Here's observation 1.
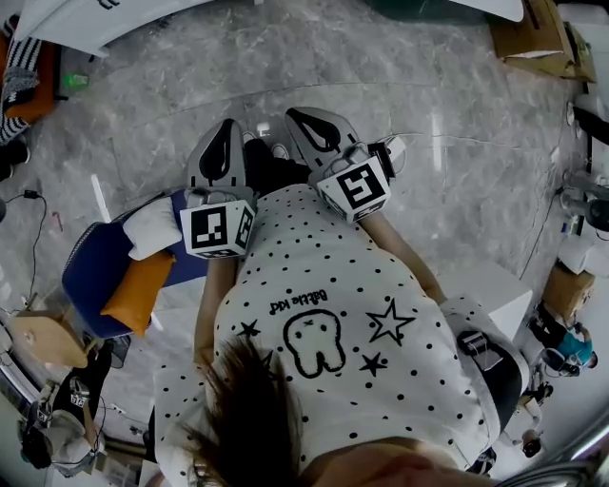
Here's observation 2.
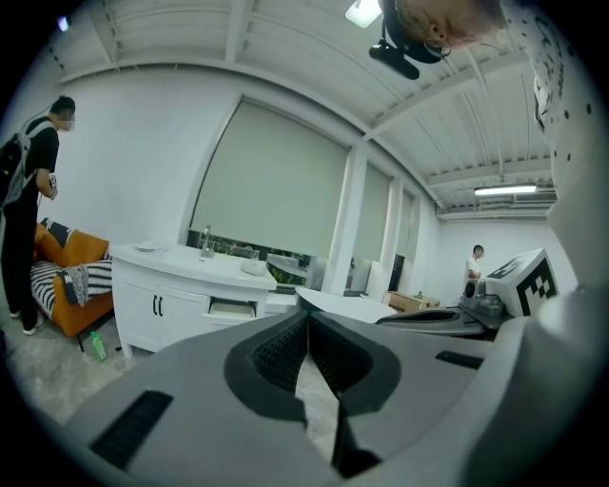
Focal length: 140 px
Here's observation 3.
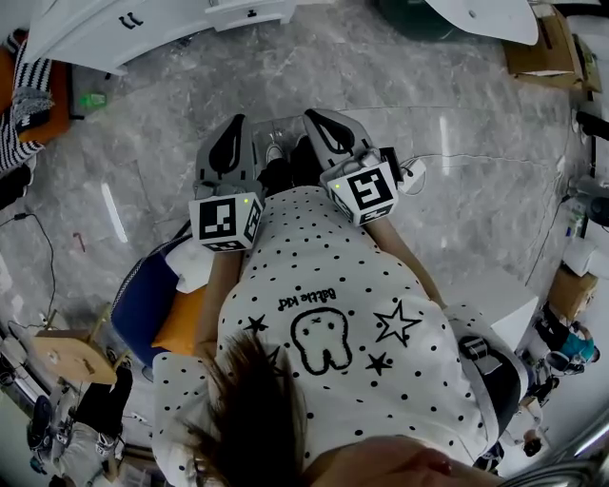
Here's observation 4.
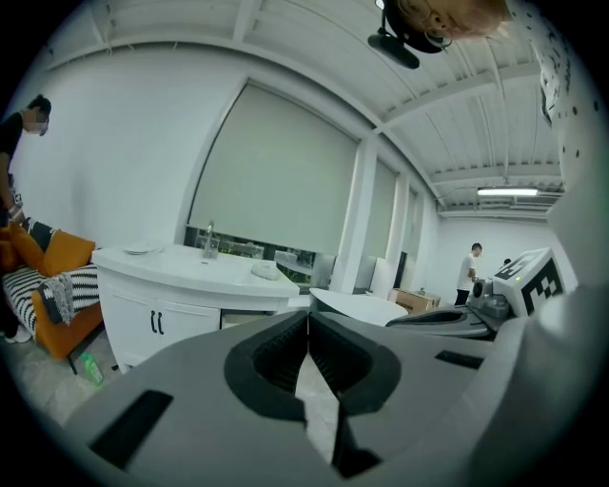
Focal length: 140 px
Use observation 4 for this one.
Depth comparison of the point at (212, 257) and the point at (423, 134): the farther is the point at (423, 134).
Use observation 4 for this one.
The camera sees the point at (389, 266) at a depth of two hundred six centimetres.
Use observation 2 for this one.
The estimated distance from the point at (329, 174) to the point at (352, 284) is one hundred sixty-nine centimetres.
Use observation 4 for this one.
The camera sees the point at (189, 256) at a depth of seventy-nine centimetres.
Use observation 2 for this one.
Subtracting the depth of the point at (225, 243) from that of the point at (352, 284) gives thirty-eight centimetres.
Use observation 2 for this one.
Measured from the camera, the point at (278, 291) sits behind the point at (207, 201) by forty-five centimetres.
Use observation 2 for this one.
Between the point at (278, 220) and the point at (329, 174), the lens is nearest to the point at (278, 220).
